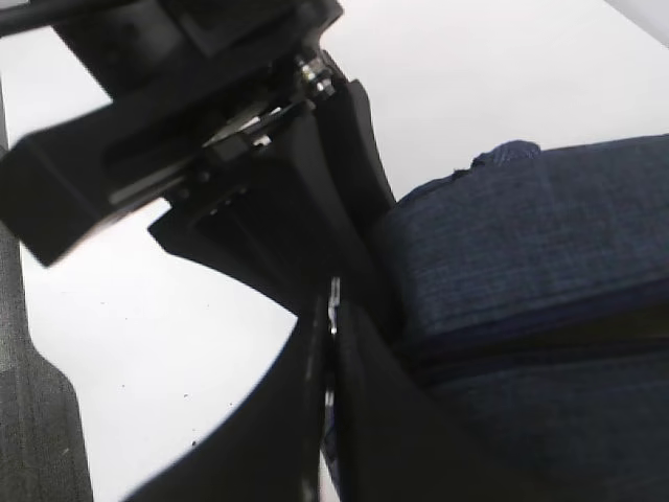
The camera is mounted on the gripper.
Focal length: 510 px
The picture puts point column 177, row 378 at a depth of 34.6 cm.
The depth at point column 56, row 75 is 53.9 cm.
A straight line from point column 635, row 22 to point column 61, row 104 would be 58.1 cm long.
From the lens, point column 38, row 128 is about 49.6 cm away.
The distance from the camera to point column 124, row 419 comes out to 33.3 cm.
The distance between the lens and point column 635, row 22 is 52.3 cm.
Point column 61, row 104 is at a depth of 51.3 cm.
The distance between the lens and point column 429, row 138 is 45.5 cm.
